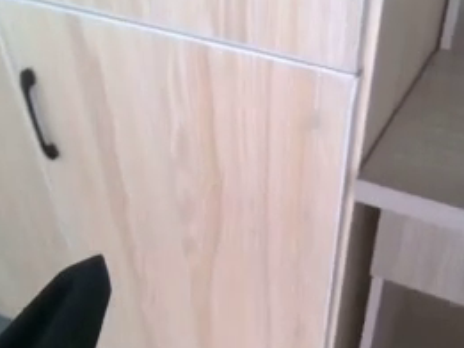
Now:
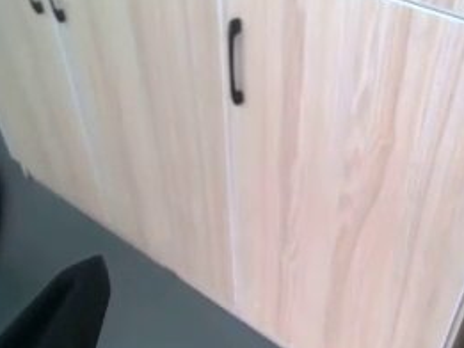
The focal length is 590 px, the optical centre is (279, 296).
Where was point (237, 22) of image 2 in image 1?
[29, 72]
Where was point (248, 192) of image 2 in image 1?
[89, 246]
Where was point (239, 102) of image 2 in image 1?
[53, 155]
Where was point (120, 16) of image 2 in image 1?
out of view
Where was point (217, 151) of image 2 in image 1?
[46, 207]
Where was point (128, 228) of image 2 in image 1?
out of view
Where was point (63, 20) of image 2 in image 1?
out of view
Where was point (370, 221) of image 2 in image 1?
[219, 261]
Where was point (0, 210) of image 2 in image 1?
out of view
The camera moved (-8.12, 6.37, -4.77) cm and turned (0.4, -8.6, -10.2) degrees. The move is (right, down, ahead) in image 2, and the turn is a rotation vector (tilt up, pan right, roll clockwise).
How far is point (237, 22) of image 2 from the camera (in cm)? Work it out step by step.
In image 1: (29, 72)
Lens distortion: small
Corrected for the turn = (29, 72) rotated by (-0.4, 8.6, 10.2) degrees = (168, 55)
Parallax in x = 168 - 237 = -69 px
Pixels from centre = 168 - 279 = -111 px
Depth = (focal length * move right - pixels from centre * move ahead) / parallax = (590 * (-8.12) - (-111) * (-4.77)) / (-69) = (-4790.8 - 529.47) / (-69) = -5320.27 / (-69) = 77.1 cm
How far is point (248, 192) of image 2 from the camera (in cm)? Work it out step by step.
In image 1: (89, 246)
Lens distortion: small
Corrected for the turn = (89, 246) rotated by (-0.4, 8.6, 10.2) degrees = (193, 228)
Parallax in x = 193 - 248 = -55 px
Pixels from centre = 193 - 279 = -86 px
Depth = (focal length * move right - pixels from centre * move ahead) / parallax = (590 * (-8.12) - (-86) * (-4.77)) / (-55) = (-4790.8 - 410.22) / (-55) = -5201.02 / (-55) = 94.6 cm
